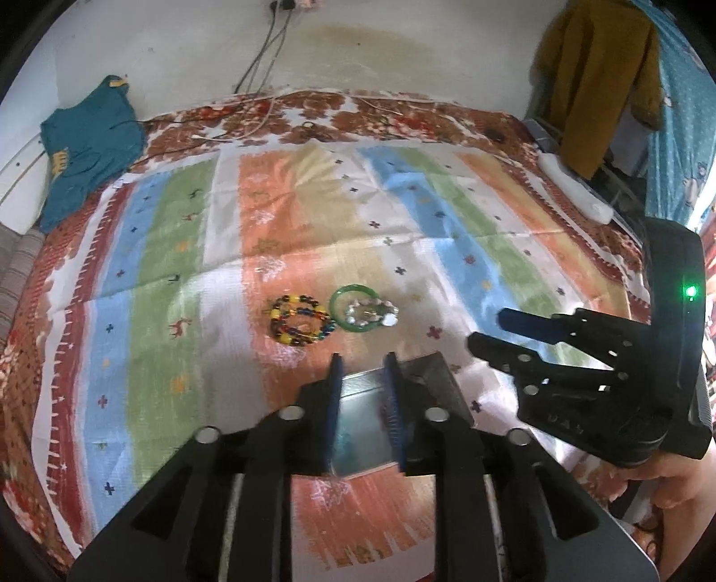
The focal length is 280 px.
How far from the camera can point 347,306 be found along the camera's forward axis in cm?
37.7

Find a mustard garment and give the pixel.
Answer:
[595,85]

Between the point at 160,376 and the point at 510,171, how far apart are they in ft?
3.576

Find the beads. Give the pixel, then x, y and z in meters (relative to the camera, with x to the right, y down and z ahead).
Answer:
(299, 320), at (-0.083, 0.033, 0.352)

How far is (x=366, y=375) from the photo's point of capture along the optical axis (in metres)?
0.266

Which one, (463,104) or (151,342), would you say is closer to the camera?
(151,342)

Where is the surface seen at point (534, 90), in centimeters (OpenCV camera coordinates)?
(87.9, -104.7, 89.7)

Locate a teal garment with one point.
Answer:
[85,148]

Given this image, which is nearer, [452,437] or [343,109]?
[452,437]

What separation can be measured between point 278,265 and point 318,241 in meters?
0.082

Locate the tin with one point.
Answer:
(441,372)

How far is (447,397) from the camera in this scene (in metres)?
0.270

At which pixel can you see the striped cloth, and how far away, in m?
(224,251), 0.397 m

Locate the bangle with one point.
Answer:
[358, 309]

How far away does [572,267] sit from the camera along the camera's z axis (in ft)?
1.756

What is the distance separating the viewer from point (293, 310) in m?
0.358

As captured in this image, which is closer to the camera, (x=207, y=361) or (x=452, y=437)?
(x=452, y=437)

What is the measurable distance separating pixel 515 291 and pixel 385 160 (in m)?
0.455

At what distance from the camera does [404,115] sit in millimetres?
838

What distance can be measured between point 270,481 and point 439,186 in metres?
0.684

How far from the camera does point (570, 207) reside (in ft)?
2.513

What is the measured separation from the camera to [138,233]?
15.32 inches

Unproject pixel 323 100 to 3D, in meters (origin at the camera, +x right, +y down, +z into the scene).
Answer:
(-0.137, -0.683, 0.784)
